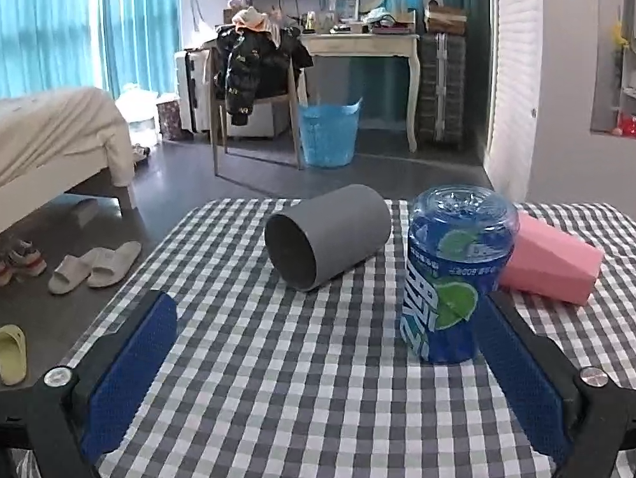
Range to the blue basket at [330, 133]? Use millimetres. 2067 millimetres
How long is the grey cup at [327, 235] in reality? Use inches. 5 inches
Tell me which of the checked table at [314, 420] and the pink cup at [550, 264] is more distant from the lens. the pink cup
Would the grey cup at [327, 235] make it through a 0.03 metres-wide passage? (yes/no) no
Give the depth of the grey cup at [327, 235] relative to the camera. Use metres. 0.31 metres
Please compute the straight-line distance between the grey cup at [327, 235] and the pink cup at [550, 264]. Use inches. 7 inches
